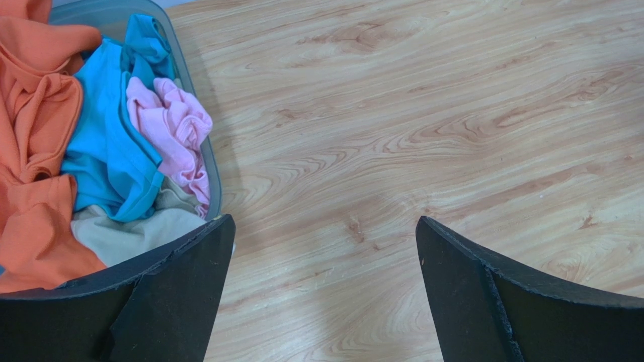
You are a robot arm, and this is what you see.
[request] How long is a straight line from the fingertips to the orange shirt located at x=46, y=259?
[reply] roughly 0.283m
